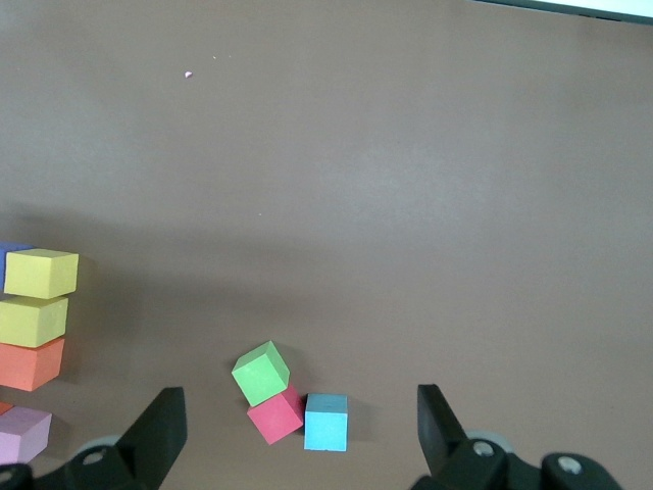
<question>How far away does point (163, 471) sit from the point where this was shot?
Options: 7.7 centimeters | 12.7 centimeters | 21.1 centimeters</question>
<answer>12.7 centimeters</answer>
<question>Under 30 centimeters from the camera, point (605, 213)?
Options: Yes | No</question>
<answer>No</answer>
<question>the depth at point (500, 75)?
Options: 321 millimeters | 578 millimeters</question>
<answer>578 millimeters</answer>
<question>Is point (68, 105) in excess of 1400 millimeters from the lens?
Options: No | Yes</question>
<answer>No</answer>
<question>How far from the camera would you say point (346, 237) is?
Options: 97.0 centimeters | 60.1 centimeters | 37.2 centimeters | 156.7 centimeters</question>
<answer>60.1 centimeters</answer>
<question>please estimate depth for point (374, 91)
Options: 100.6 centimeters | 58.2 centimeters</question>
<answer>58.2 centimeters</answer>
